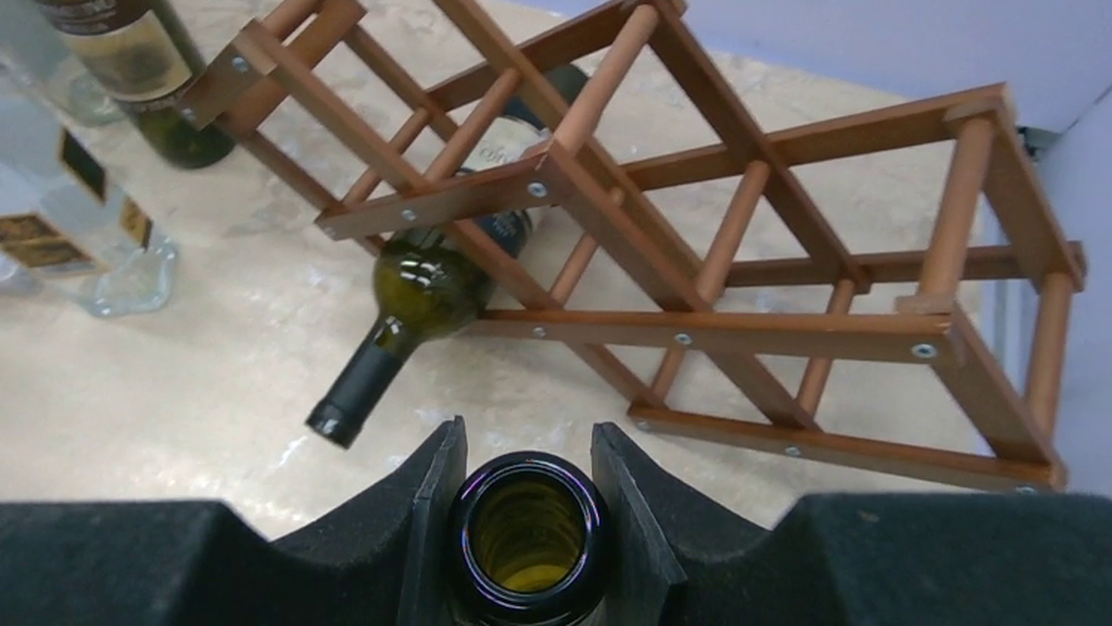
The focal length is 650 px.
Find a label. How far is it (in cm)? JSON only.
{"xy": [109, 29], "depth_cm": 42.3}
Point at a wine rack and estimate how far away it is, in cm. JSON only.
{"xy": [570, 178], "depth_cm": 25.6}
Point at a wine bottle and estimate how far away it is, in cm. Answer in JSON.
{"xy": [531, 535], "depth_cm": 12.0}
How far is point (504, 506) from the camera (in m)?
0.11
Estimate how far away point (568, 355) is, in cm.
46.5
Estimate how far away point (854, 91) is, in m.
0.60
